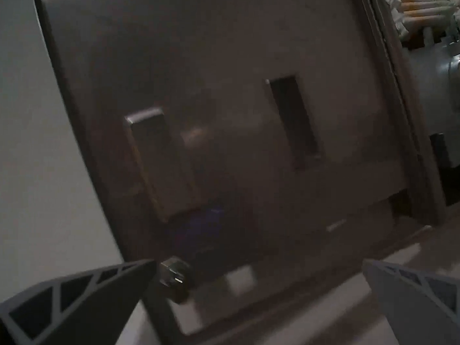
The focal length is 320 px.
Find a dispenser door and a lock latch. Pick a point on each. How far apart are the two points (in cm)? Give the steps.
Dispenser door: at (223, 33), depth ≈ 27.1 cm
Lock latch: at (174, 278), depth ≈ 25.7 cm
Gap in the image plane ≈ 21.3 cm
Depth gap = 27.1 − 25.7 = 1.4 cm
Total distance = √(gap in the image plane² + depth gap²) = √(21.3² + 1.4²) = 21.3 cm
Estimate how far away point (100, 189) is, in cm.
24.0
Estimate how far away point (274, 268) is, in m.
0.35
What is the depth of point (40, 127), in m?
0.48
